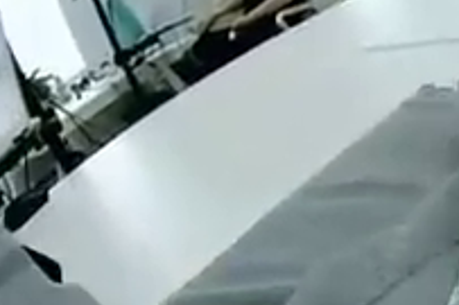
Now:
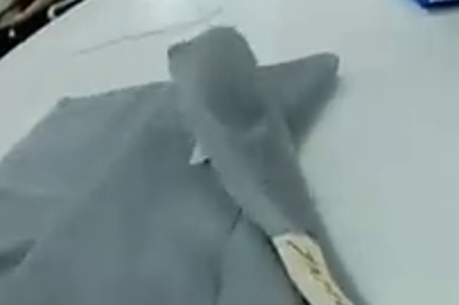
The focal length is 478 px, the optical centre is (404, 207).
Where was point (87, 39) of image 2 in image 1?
[390, 38]
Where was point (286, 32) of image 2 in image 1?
out of view
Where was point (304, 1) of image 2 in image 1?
out of view
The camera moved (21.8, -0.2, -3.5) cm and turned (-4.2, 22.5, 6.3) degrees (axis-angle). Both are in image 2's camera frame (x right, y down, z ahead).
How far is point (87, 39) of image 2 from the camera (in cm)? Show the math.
Same point in image 1: (390, 38)
Lens distortion: too large to triangulate
Depth by eye ≈ 61.7 cm
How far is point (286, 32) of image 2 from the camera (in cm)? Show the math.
Same point in image 1: out of view, so can't triangulate
Depth by eye ≈ 42.4 cm
